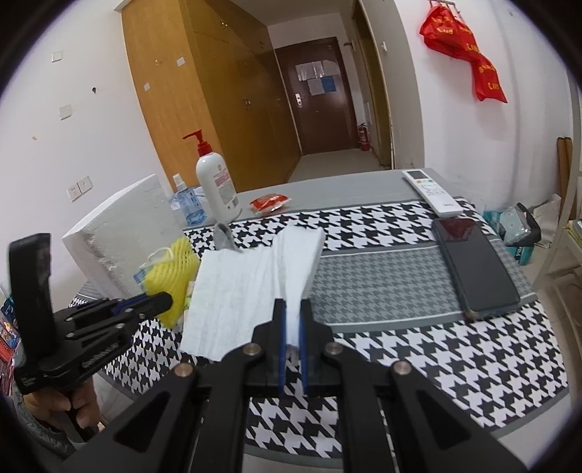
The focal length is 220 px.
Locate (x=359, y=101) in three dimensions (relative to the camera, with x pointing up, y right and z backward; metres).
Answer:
(2.373, 1.112, -2.939)

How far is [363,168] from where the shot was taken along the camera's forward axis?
8.539 ft

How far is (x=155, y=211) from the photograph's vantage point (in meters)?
0.33

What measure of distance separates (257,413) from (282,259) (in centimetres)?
13.3

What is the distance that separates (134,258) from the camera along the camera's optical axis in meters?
0.28

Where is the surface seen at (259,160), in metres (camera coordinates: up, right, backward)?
(0.821, -0.302, -1.980)

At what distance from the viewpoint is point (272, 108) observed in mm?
2428

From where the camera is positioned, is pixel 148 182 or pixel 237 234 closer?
pixel 148 182

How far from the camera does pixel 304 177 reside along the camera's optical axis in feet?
9.11

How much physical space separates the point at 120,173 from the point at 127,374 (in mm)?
1483

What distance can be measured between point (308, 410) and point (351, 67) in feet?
13.03

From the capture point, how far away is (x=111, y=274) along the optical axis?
9.50 inches

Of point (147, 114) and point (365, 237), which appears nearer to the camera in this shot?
point (365, 237)

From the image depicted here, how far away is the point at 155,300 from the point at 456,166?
149.7 centimetres

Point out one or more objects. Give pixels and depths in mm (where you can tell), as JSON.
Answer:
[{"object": "spray bottle", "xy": [187, 204], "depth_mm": 469}, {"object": "net", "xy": [175, 277]}, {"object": "worktop", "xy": [382, 291], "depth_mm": 220}, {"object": "phone", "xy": [473, 266], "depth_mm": 189}, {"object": "pump bottle", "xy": [216, 186], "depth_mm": 398}, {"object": "cloth", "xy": [236, 291]}]

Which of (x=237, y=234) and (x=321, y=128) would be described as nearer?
(x=237, y=234)

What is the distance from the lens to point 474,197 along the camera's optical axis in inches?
42.40

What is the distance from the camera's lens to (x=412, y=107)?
0.99 meters
